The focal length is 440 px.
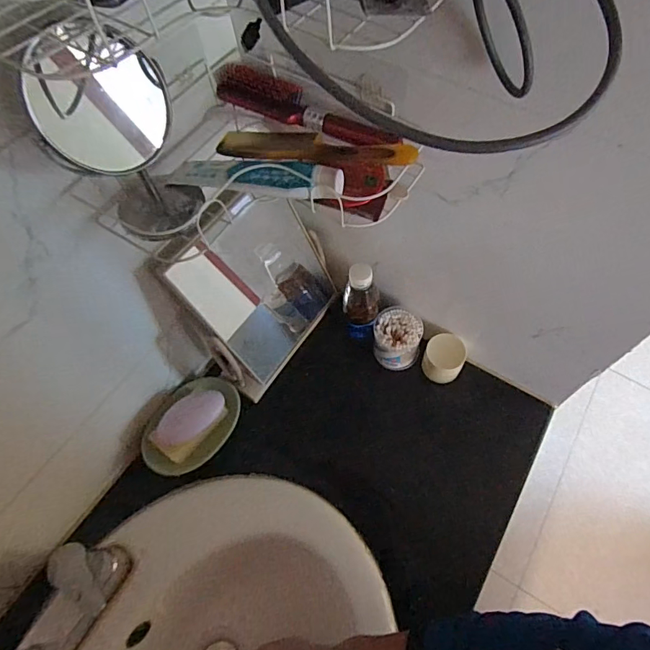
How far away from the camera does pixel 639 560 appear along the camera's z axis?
1215 mm

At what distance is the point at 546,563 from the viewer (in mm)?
1211

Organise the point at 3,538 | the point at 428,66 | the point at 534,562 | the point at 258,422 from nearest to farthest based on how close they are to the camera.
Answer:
the point at 428,66
the point at 3,538
the point at 258,422
the point at 534,562

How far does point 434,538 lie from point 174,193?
1.766 ft

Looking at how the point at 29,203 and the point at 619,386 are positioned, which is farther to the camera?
the point at 619,386

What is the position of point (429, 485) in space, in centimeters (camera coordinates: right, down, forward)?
(15.7, 23.6, 63.7)

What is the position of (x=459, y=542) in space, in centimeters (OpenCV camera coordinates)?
(19.0, 30.1, 59.3)

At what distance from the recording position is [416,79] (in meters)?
0.382

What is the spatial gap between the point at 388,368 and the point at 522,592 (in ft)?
3.133

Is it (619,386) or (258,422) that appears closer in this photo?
(258,422)

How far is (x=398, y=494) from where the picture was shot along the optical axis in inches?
25.05

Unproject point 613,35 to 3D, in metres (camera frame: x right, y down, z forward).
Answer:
(0.151, -0.151, 0.214)

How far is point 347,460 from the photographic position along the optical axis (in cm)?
66.8

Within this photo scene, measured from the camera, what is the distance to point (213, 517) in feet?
2.107

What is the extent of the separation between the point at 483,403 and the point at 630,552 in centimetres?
103.8

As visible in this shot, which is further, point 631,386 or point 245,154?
point 631,386

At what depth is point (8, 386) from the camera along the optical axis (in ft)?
1.535

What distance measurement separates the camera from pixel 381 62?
39.3 centimetres

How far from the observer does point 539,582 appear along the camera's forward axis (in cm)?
119.3

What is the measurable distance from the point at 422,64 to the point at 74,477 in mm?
623

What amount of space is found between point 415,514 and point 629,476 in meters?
1.122

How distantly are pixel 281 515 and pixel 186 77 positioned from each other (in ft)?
1.781

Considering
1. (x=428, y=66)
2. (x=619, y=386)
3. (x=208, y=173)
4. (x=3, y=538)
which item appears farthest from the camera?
(x=619, y=386)
